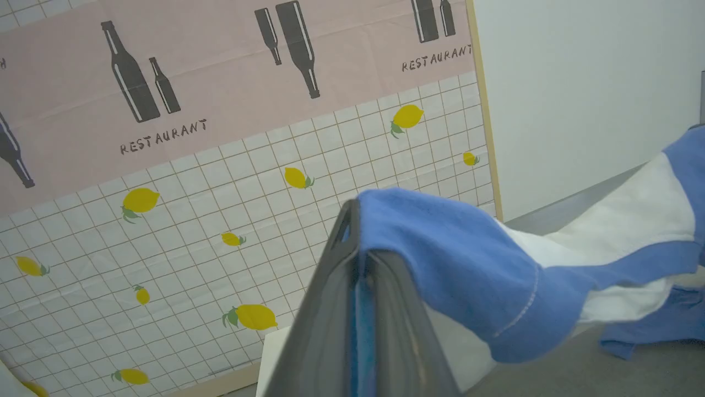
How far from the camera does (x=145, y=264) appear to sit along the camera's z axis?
566 mm

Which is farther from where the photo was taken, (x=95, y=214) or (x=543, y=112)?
(x=543, y=112)

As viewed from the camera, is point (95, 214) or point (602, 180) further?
point (602, 180)

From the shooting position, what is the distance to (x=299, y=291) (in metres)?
0.653

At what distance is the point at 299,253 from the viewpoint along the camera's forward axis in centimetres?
62.9

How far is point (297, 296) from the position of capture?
2.147 ft

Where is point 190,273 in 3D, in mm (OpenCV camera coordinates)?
(-357, 193, 590)

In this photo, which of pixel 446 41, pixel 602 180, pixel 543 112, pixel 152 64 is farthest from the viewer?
pixel 602 180

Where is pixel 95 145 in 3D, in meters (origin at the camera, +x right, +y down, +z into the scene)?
(-0.485, -0.080, 0.492)

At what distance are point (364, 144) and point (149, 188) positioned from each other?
45.3 cm

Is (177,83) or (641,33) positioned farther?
(641,33)

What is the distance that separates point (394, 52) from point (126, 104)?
1.747ft

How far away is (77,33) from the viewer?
44.2cm

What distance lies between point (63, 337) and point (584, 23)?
5.457 feet

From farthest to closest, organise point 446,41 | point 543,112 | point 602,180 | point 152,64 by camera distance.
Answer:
point 602,180 → point 543,112 → point 446,41 → point 152,64

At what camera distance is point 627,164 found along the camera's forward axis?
3.188 feet

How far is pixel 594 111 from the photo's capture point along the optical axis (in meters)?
0.889

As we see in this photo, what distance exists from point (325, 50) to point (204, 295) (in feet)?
1.978

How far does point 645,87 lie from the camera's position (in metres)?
0.905

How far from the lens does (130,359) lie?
61.3 centimetres

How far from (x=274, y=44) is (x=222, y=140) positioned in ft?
0.700

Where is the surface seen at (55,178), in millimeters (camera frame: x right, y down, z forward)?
(-568, -16, 490)

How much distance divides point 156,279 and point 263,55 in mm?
530
